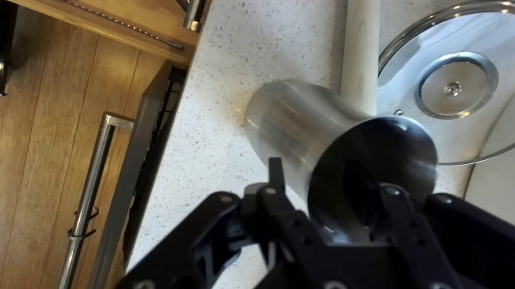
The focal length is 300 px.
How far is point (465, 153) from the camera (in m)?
0.383
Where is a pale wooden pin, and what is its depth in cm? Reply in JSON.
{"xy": [360, 60], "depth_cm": 27.4}
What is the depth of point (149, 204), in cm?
29.7
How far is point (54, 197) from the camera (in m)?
1.162
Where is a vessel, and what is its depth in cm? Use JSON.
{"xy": [295, 117], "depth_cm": 19.8}
